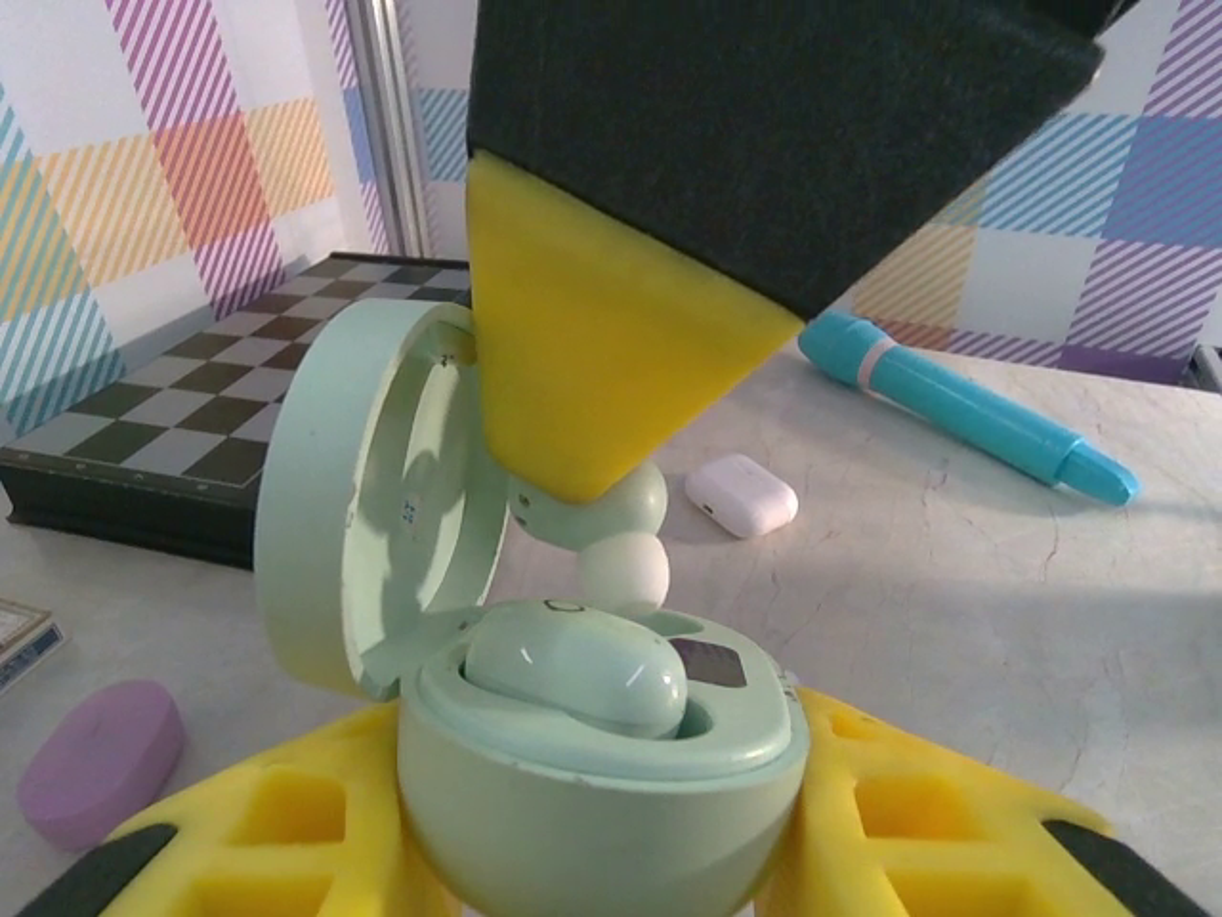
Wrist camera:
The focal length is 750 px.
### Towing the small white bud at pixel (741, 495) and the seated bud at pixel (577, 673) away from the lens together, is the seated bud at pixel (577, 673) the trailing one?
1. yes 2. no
1. yes

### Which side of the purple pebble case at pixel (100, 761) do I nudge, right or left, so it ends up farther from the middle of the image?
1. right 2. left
1. right

